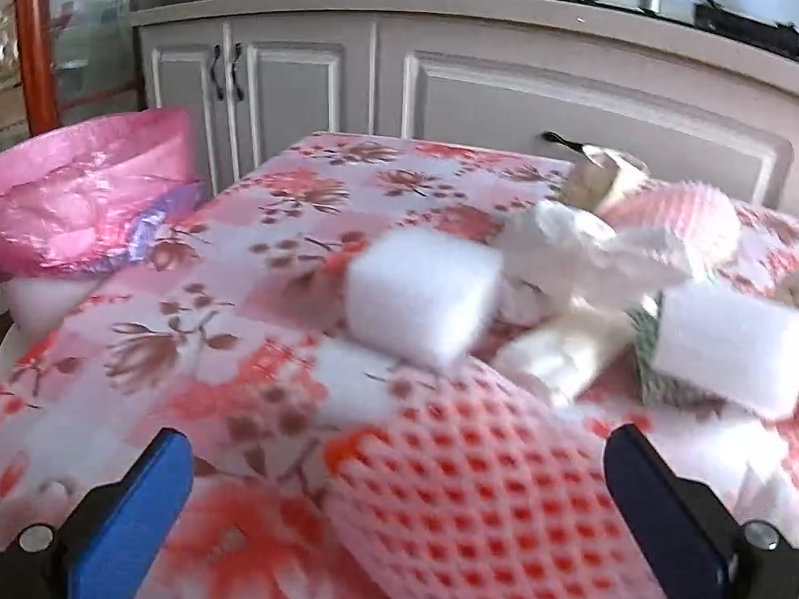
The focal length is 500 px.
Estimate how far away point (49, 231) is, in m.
0.306
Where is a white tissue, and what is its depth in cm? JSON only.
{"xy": [556, 361], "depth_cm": 23.8}
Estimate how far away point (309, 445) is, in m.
0.223
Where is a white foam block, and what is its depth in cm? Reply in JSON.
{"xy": [421, 291], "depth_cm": 25.0}
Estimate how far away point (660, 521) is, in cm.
8.1
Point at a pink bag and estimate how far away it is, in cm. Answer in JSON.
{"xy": [79, 200], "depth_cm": 31.0}
